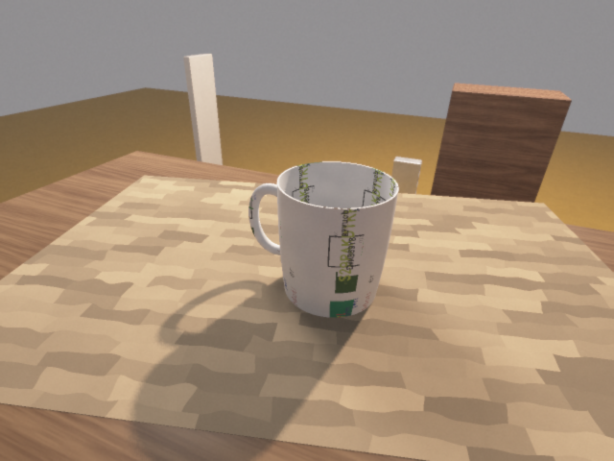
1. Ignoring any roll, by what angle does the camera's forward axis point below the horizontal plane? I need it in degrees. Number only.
30
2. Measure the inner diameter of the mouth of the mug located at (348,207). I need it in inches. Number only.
3.8
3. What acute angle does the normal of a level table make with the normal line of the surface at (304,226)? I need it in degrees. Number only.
89
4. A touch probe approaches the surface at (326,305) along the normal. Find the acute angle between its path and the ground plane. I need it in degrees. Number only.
6
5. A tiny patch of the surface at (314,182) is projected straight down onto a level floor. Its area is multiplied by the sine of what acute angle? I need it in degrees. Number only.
1
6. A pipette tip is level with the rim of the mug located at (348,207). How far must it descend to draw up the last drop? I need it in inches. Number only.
4.1
